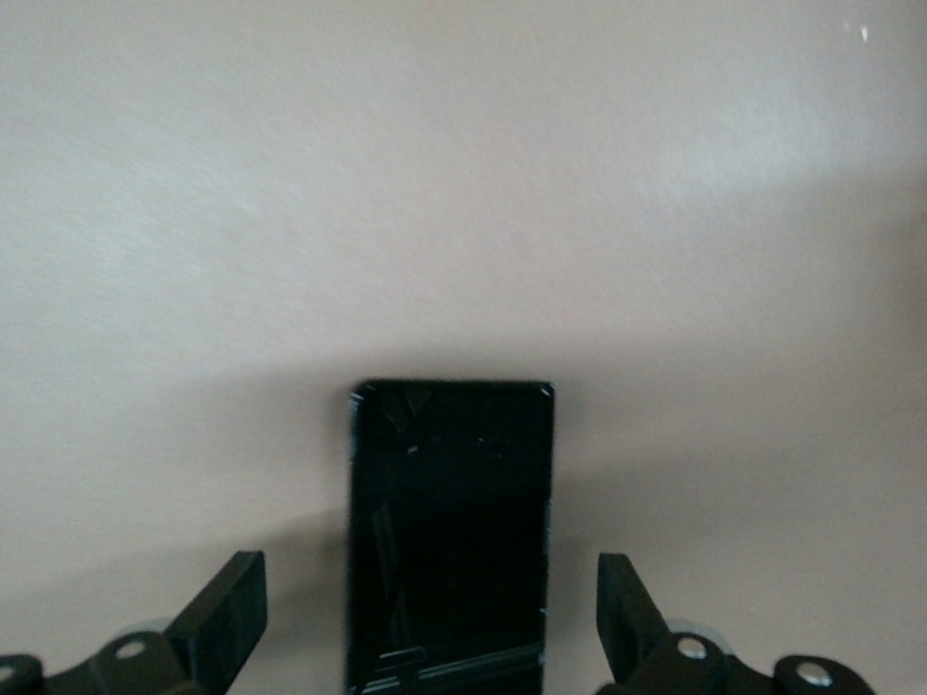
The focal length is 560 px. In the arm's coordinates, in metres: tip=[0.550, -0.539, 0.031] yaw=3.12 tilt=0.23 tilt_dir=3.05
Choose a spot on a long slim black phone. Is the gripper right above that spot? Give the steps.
Long slim black phone: at (451, 537)
Going straight down, the gripper lands at: (426, 549)
Error right in the picture ~ 0.008 m
Error up in the picture ~ 0.002 m
Picture right, in the arm's axes = (cos(yaw), sin(yaw)) = (cos(3.12), sin(3.12)) = (-1.000, 0.022)
Picture up, in the arm's axes = (-sin(yaw), cos(yaw)) = (-0.022, -1.000)
Move = error right * picture right + error up * picture up = 0.008 * (-1.000, 0.022) + 0.002 * (-0.022, -1.000) = (-0.008, -0.002) m
New position = tip + move = (0.550, -0.539) + (-0.008, -0.002) = (0.542, -0.541) m
Length of the move = sqrt((-0.008)**2 + (-0.002)**2) = 0.008 m
Lined up (within 0.02 m)? 0.008 < 0.02, so yes
